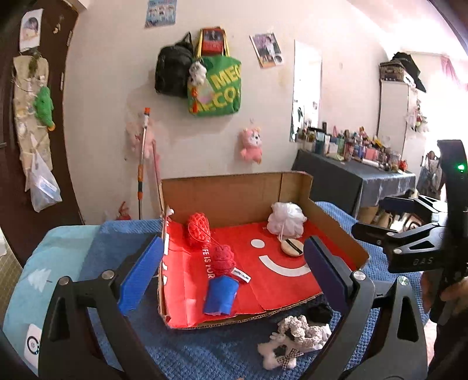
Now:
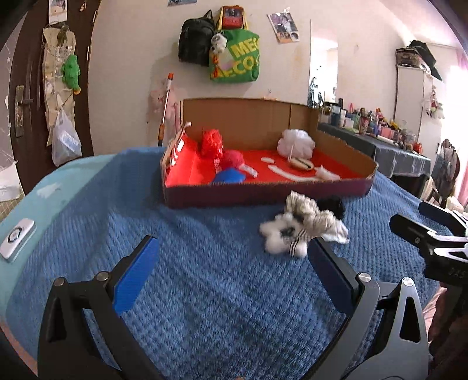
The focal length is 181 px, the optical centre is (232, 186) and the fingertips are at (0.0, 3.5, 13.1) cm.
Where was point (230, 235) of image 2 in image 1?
[233, 358]
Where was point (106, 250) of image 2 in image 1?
out of view
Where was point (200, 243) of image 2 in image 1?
[211, 369]
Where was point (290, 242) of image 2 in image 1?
[282, 361]
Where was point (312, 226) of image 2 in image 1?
[301, 346]
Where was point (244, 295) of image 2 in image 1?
out of view
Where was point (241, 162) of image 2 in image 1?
[233, 266]
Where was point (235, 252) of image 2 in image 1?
[240, 373]
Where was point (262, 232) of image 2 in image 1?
[260, 353]
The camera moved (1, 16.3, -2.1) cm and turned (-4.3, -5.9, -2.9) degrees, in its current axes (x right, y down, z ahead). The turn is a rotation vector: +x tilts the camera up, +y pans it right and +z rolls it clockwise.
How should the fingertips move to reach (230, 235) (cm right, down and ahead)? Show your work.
Same point in image 1: (233, 358)
Lens distortion: too large to triangulate
Depth by eye ≈ 19.3 cm
Right of the camera = (x − centre x) × depth ÷ focal length = (230 − 232) × 19.3 ÷ 181 = -0.2 cm
Down from the camera = (y − centre y) × depth ÷ focal length = (235 − 186) × 19.3 ÷ 181 = 5.2 cm
From the fingertips = (right, down, depth) − fingertips = (-0.2, 5.2, 19.3) − (0.0, 3.5, 13.1) = (-0.2, 1.7, 6.2) cm
Is that point where the fingertips would close? no
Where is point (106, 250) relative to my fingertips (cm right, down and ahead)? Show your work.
Same point in image 1: out of view, so can't triangulate
Depth by eye ≈ 14.4 cm
Right of the camera ≈ -13.0 cm
Down from the camera ≈ 6.6 cm
From the fingertips = (right, down, depth) − fingertips = (-13.0, 6.6, 14.4) − (0.0, 3.5, 13.1) = (-13.0, 3.1, 1.3) cm
Is that point where the fingertips would close? no
